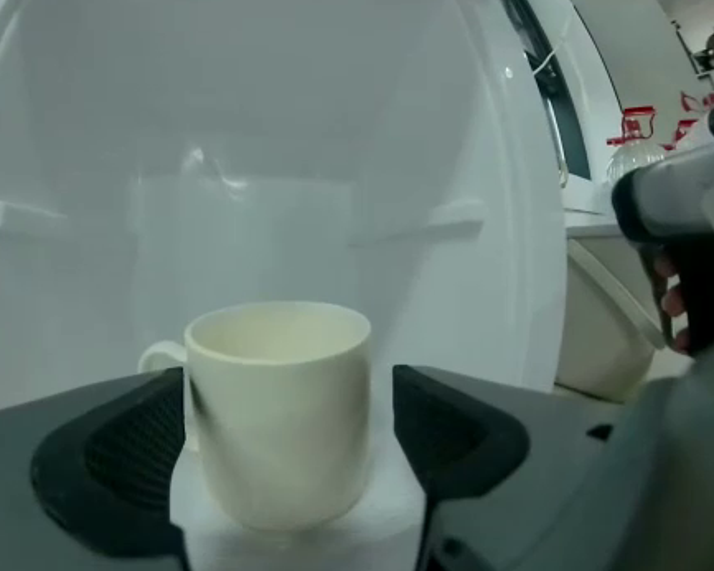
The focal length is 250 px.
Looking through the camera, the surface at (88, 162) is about 0.111 meters away.
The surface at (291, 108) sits 0.172 meters from the camera.
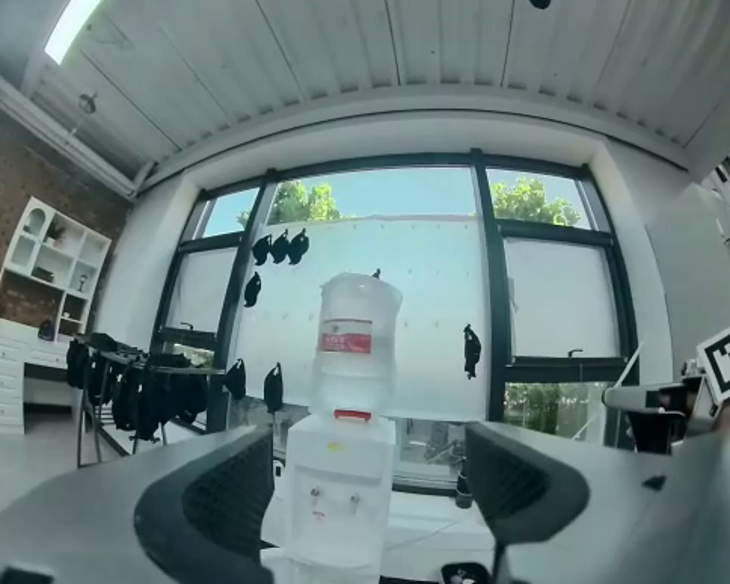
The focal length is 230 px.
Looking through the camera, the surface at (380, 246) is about 1.486 meters away.
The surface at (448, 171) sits 1.608 meters from the camera.
